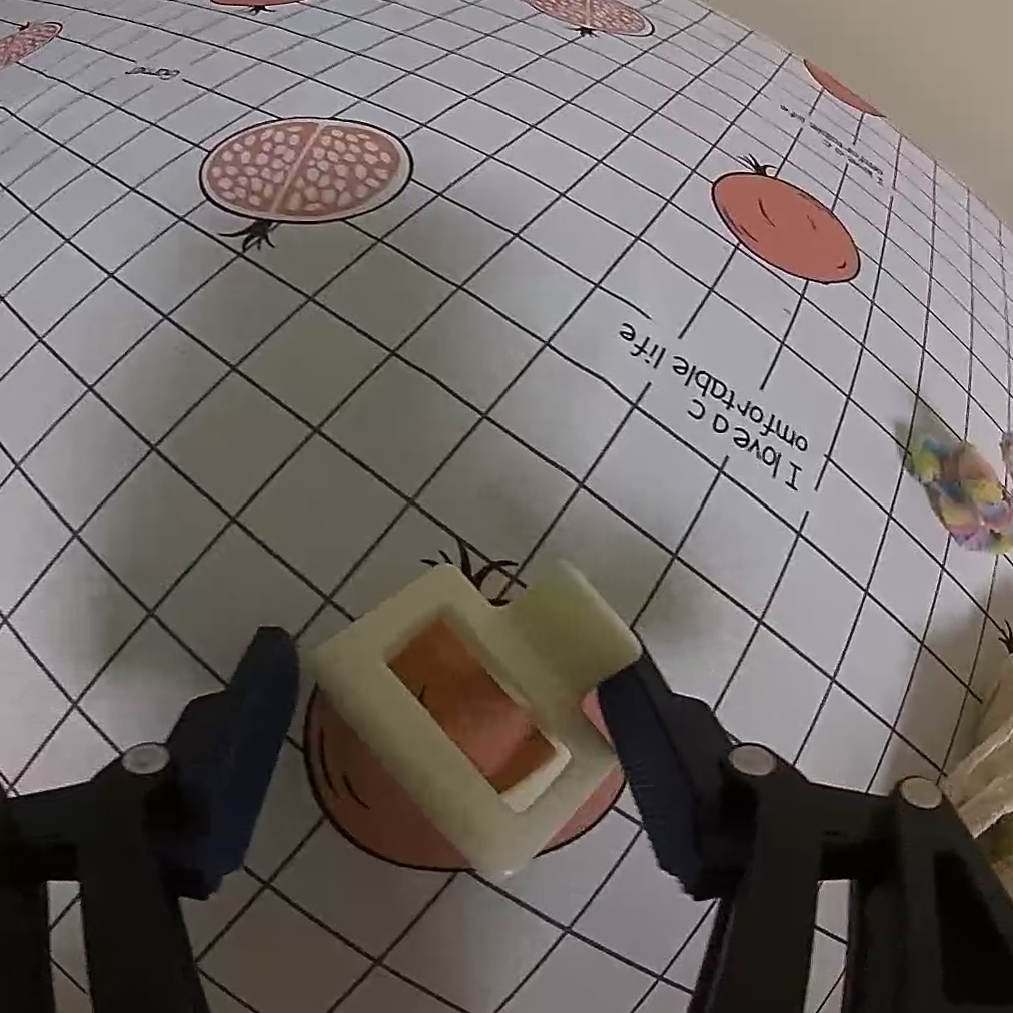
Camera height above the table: 133mm
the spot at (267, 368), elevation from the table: 0mm
